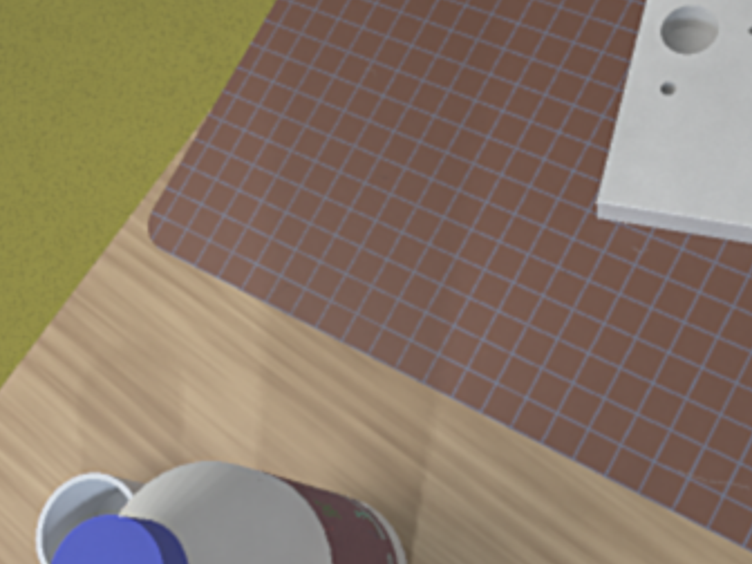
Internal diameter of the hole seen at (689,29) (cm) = 2
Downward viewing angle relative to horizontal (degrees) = 66
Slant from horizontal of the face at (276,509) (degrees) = 59
